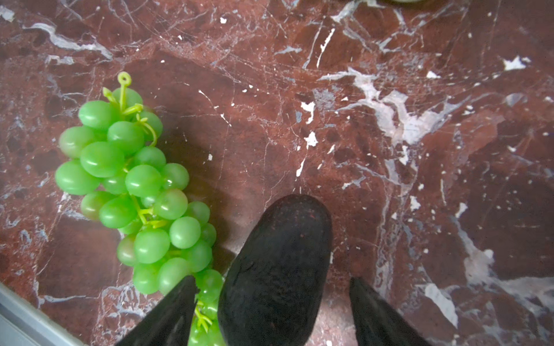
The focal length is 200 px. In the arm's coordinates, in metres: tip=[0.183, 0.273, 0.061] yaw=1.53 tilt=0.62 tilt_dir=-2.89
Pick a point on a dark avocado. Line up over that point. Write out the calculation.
Dark avocado: at (272, 292)
Where the gripper would land: (268, 284)
Gap right in the image ≈ 0.001 m
Gap up in the image ≈ -0.003 m
Image right, in the arm's axes = (cos(yaw), sin(yaw)) = (cos(1.53), sin(1.53)) = (0.041, 0.999)
Image up, in the arm's axes = (-sin(yaw), cos(yaw)) = (-0.999, 0.041)
Move = gap right · image right + gap up · image up = 0.001 · (0.041, 0.999) + (-0.003) · (-0.999, 0.041) = (0.003, 0.001) m
Goal = tip + move = (0.183, 0.273) + (0.003, 0.001) = (0.186, 0.274) m
Length of the move = √(0.003² + 0.001²) = 0.003 m
Lined up before the move (within 0.02 m)? 0.003 < 0.02, so yes
